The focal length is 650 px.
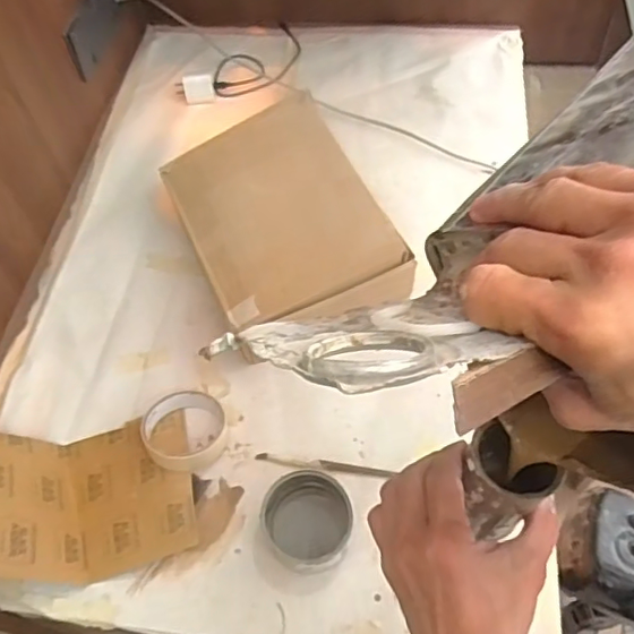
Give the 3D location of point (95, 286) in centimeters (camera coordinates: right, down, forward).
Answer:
(-26.9, -3.6, 78.6)

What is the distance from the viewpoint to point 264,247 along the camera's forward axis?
69.8 cm

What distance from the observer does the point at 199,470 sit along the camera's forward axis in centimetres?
65.2

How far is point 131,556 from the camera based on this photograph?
603 mm

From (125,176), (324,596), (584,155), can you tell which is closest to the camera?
(584,155)

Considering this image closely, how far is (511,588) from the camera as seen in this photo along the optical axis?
353 mm

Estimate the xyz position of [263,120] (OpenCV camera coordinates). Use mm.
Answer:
(-63, -229, 754)

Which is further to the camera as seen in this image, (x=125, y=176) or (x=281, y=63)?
(x=281, y=63)

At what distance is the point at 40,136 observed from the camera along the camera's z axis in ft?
2.647

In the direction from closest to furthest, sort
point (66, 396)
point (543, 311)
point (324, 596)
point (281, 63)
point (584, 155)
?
point (543, 311), point (584, 155), point (324, 596), point (66, 396), point (281, 63)

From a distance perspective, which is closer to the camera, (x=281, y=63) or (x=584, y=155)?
(x=584, y=155)

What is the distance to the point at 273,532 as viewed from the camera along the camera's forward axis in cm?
60.6

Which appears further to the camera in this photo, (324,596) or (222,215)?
(222,215)

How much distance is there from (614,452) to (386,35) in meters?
0.863

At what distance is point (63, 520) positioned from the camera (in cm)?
61.9

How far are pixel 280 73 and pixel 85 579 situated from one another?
736mm

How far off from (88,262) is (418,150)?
45.6 cm

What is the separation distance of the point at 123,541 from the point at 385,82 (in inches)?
28.15

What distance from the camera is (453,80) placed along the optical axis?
0.950m

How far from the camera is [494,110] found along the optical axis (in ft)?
2.975

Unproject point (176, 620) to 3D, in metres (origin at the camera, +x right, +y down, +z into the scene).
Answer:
(-0.128, 0.276, 0.586)

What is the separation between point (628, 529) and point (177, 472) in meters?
0.441

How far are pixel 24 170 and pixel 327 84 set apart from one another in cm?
44.2
